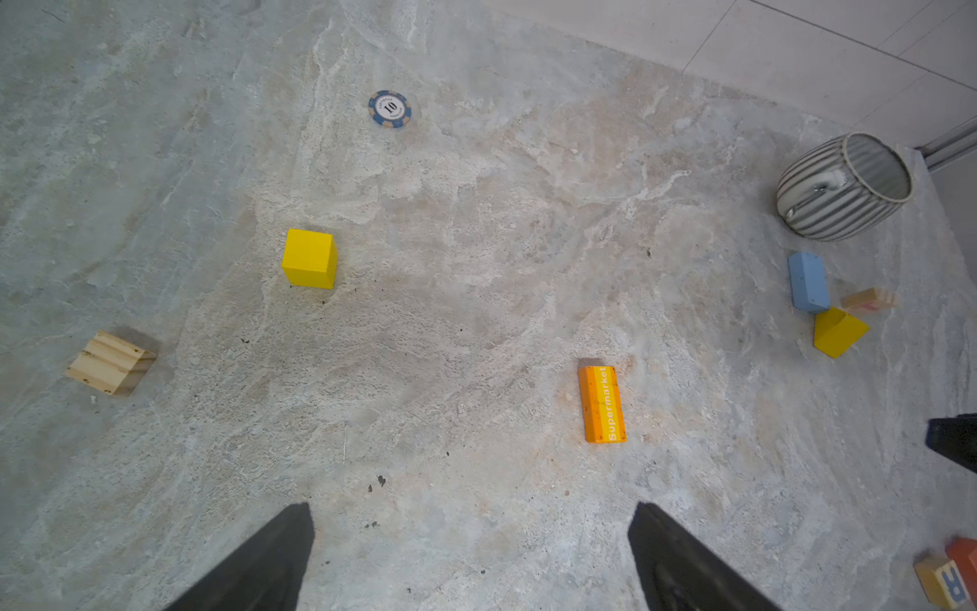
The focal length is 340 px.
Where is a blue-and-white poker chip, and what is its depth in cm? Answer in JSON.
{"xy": [390, 108], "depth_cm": 33.0}
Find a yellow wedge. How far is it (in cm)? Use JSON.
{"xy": [837, 330], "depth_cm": 35.9}
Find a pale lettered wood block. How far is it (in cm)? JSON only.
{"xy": [866, 301], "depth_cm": 37.8}
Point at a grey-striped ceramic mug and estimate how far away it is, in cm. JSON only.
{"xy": [840, 185], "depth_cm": 34.4}
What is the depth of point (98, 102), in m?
0.273
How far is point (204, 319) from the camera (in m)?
0.246
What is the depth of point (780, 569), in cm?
29.0
